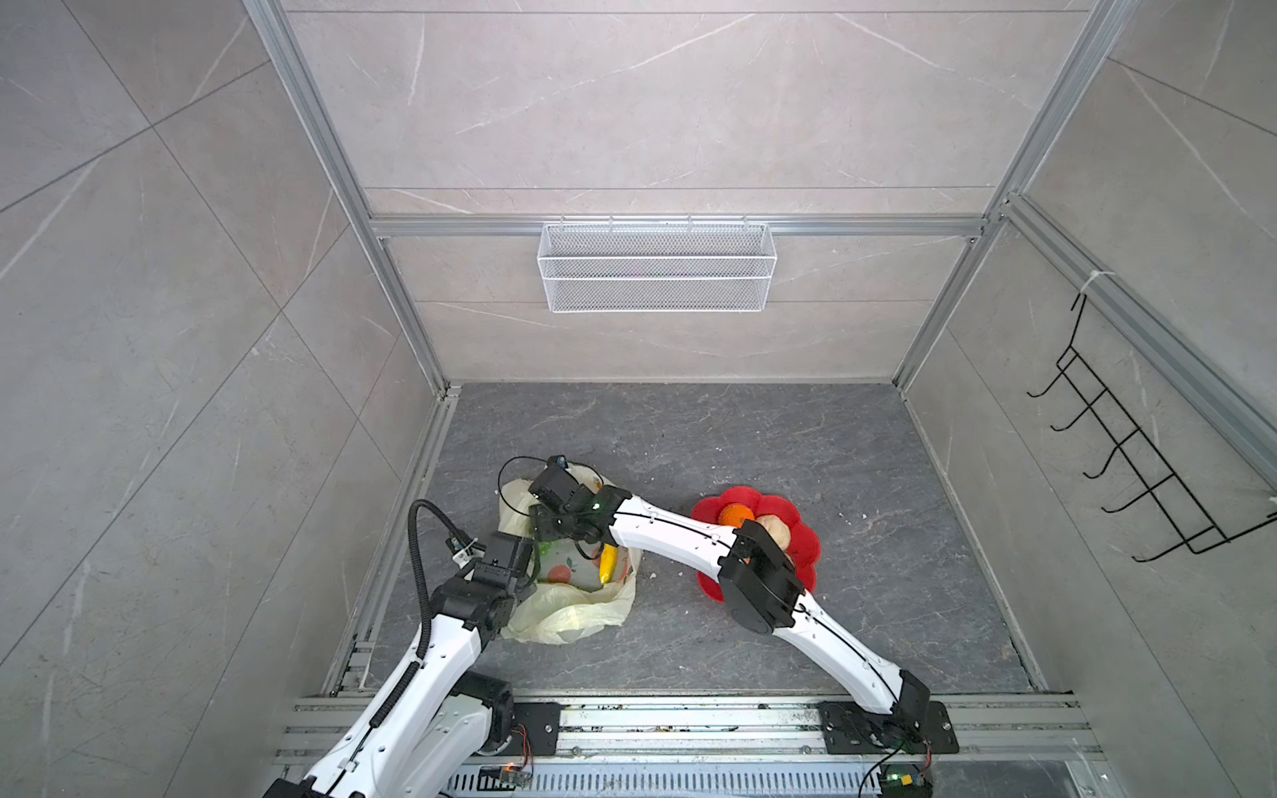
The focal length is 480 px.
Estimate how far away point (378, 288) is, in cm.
100.3
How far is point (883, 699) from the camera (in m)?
0.64
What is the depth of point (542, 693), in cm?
79.9
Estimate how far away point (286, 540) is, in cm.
77.1
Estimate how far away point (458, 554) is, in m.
0.73
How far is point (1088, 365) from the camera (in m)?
0.75
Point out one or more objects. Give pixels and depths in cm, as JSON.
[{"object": "white wire mesh basket", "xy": [580, 274], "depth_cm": 95.2}, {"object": "aluminium base rail", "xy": [592, 730], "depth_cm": 76.3}, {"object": "black wire hook rack", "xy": [1200, 533], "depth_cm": 59.3}]
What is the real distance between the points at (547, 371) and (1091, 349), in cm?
106.4
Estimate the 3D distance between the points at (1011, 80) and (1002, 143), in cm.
9.8
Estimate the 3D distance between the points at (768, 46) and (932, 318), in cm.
67.8
